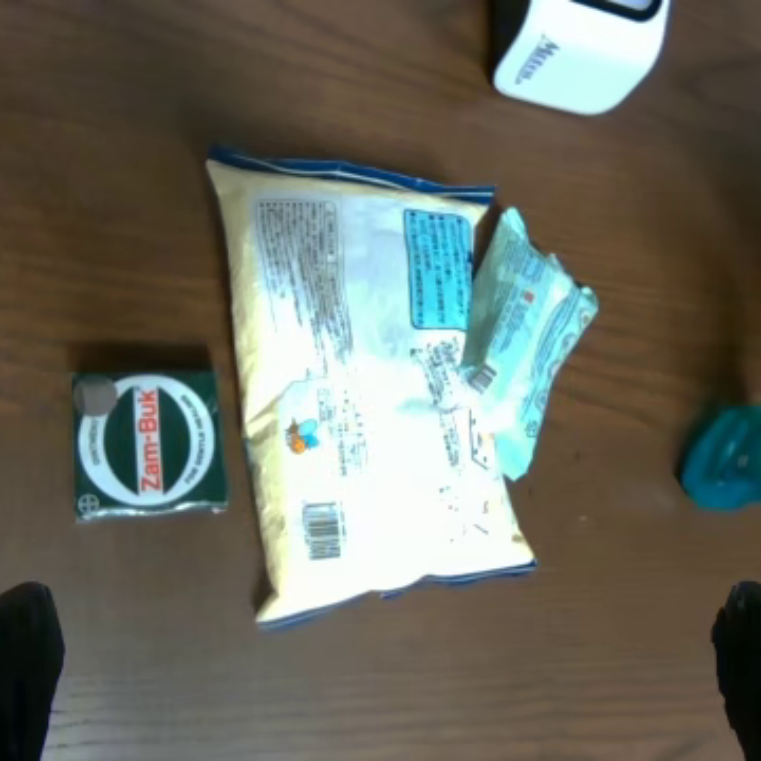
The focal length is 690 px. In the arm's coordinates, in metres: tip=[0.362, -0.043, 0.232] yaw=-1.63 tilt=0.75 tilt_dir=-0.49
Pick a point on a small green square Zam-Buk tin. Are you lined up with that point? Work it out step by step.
Small green square Zam-Buk tin: pixel (149, 413)
Spot straight below the gripper: (189, 554)
Offset right in the image ≈ -0.024 m
Offset up in the image ≈ 0.061 m
Image right, in the arm's axes = (cos(yaw), sin(yaw)) = (cos(-1.63), sin(-1.63)) = (-0.059, -0.998)
Image up, in the arm's axes = (-sin(yaw), cos(yaw)) = (0.998, -0.059)
Move = offset right × image right + offset up × image up = -0.024 × (-0.059, -0.998) + 0.061 × (0.998, -0.059) = (0.062, 0.020) m
Goal = tip + move = (0.362, -0.043) + (0.062, 0.020) = (0.424, -0.023) m
Length of the move = √(0.062² + 0.020²) = 0.065 m
Lined up (within 0.02 m)? 0.065 ≥ 0.02, so no
